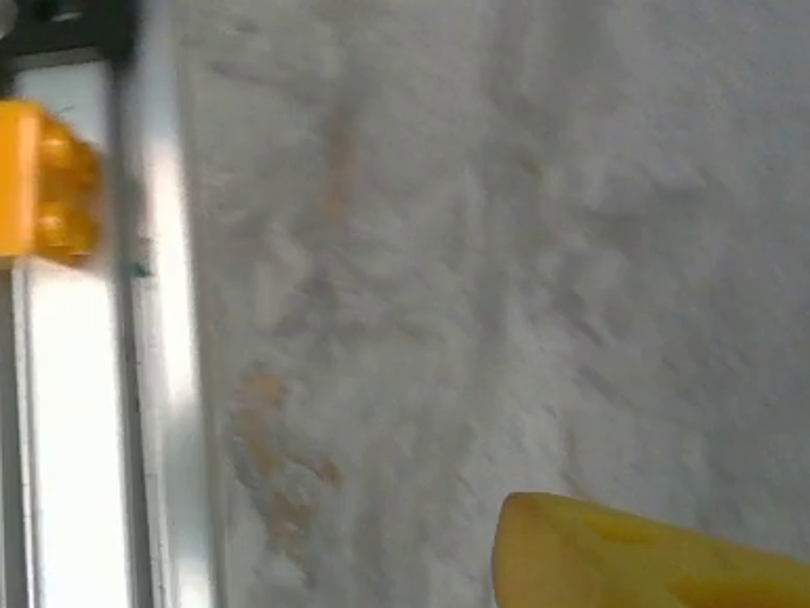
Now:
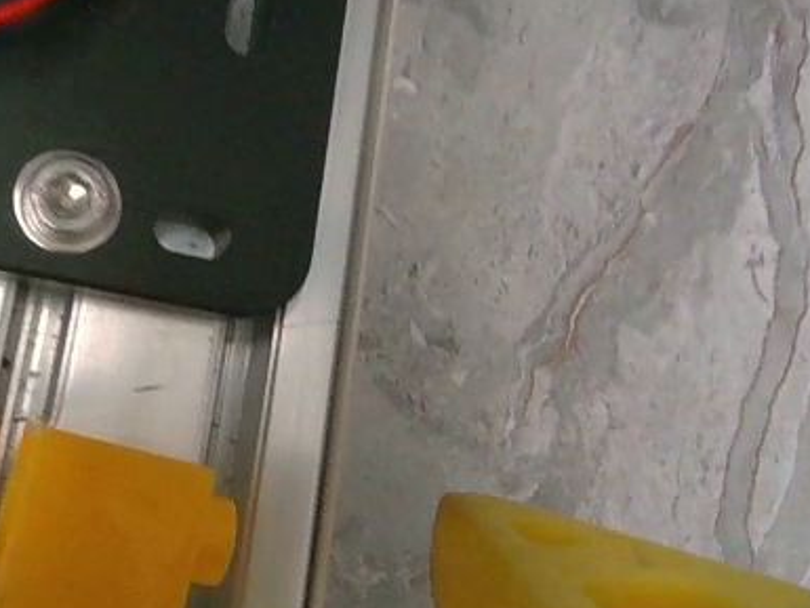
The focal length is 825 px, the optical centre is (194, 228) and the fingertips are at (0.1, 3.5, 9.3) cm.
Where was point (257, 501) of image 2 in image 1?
[148, 153]
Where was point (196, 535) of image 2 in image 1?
[38, 141]
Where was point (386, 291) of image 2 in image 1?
[202, 9]
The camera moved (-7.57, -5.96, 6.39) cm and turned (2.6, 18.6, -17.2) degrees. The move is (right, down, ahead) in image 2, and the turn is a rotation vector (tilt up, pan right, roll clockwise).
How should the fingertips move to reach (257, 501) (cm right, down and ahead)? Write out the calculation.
In image 1: (148, 153)
Lens distortion: small
Without the rotation = (148, 153) rotated by (-2.6, -18.6, 17.2) degrees = (-110, 134)
Disparity in x = -110 - 257 = -367 px
Pixels from centre = -110 - 194 = -304 px
Depth = (focal length × move right - pixels from centre × move ahead) / disparity = (825 × (-7.57) - (-304) × 6.39) / (-367) = (-6245.25 - (-1942.56)) / (-367) = -4302.69 / (-367) = 11.7 cm
Right of the camera = (x - centre x) × depth / focal length = (257 - 194) × 11.7 / 825 = 0.9 cm
Down from the camera = (y - centre y) × depth / focal length = (501 - 228) × 11.7 / 825 = 3.9 cm
Offset = (right, down, depth) - fingertips = (0.9, 3.9, 11.7) - (0.1, 3.5, 9.3) = (0.8, 0.4, 2.4) cm
Between the fingers? no
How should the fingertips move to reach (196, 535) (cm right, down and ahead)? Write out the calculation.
In image 1: (38, 141)
Lens distortion: small
Without the rotation = (38, 141) rotated by (-2.6, -18.6, 17.2) degrees = (-230, 80)
Disparity in y = 80 - 535 = -455 px
Pixels from centre = 80 - 228 = -148 px
Depth = (focal length × move down - pixels from centre × move ahead) / disparity = (825 × (-5.96) - (-148) × 6.39) / (-455) = (-4917 - (-945.72)) / (-455) = -3971.28 / (-455) = 8.7 cm
Right of the camera = (x - centre x) × depth / focal length = (196 - 194) × 8.7 / 825 = 0.0 cm
Down from the camera = (y - centre y) × depth / focal length = (535 - 228) × 8.7 / 825 = 3.2 cm
Offset = (right, down, depth) - fingertips = (0.0, 3.2, 8.7) - (0.1, 3.5, 9.3) = (-0.1, -0.3, -0.6) cm
Between the fingers? yes
